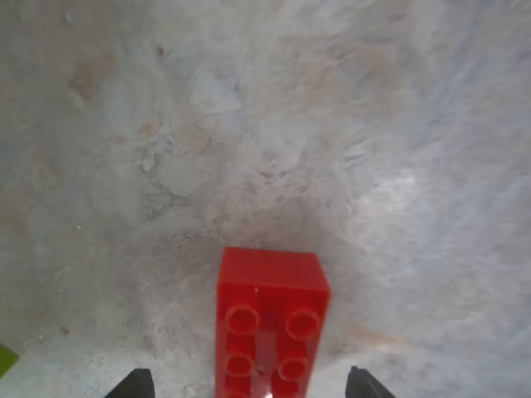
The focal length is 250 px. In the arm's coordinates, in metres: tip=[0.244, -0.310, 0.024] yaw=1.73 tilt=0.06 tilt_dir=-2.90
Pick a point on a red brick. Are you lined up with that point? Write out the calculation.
Red brick: at (271, 341)
Going straight down, the gripper lands at: (251, 378)
Offset right in the picture ≈ 0.007 m
Offset up in the picture ≈ 0.029 m
Picture right, in the arm's axes = (cos(yaw), sin(yaw)) = (cos(1.73), sin(1.73)) = (-0.159, 0.987)
Picture up, in the arm's axes = (-sin(yaw), cos(yaw)) = (-0.987, -0.159)
Move = offset right * picture right + offset up * picture up = 0.007 * (-0.159, 0.987) + 0.029 * (-0.987, -0.159) = (-0.030, 0.002) m
New position = tip + move = (0.244, -0.310) + (-0.030, 0.002) = (0.214, -0.308) m
Length of the move = sqrt((-0.030)^2 + 0.002^2) = 0.030 m
Lined up (within 0.02 m)? 0.030 >= 0.02, so no
